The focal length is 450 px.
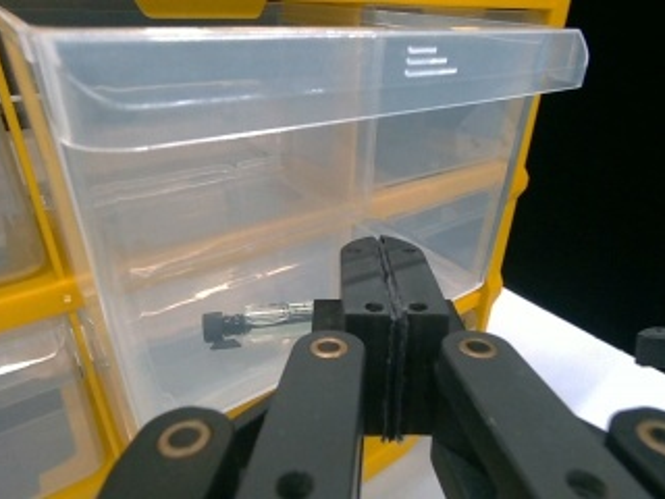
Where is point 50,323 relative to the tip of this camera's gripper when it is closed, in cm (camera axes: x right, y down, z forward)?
(-10.4, 1.7, 3.7)

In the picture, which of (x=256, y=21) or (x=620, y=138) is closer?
(x=256, y=21)

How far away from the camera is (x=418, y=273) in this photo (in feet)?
0.323

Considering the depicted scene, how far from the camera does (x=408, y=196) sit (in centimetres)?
23.2

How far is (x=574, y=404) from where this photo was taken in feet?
1.245

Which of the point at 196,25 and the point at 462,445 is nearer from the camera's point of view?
the point at 462,445

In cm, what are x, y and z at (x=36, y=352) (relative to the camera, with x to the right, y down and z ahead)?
(-9.8, 3.4, 14.9)

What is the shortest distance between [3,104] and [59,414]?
0.381 ft

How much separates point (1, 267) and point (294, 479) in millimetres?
138

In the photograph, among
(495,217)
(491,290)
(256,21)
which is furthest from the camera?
(491,290)

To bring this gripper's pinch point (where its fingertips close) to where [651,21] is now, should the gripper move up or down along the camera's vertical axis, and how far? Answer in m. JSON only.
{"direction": "up", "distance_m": 0.428}

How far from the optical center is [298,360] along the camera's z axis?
0.070m

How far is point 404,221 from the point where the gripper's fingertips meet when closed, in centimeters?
12.8

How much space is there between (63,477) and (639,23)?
3.559ft

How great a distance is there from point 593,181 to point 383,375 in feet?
3.509

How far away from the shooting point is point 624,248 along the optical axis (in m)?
0.962

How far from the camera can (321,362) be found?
0.226ft

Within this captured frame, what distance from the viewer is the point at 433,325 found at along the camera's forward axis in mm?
82

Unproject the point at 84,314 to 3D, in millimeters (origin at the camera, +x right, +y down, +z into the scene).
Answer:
(-87, 23, 157)

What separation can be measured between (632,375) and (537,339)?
0.276ft

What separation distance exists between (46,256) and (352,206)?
12.4 cm

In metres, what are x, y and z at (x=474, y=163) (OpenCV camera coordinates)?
(0.080, -0.049, 0.254)

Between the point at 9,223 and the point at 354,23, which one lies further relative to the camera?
the point at 354,23

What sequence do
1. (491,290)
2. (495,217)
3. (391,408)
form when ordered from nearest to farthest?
(391,408) < (495,217) < (491,290)

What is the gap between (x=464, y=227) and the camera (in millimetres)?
273

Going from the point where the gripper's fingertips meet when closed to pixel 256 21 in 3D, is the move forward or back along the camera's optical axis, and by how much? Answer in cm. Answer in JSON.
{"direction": "forward", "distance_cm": 4.6}

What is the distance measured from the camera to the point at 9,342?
5.66 inches
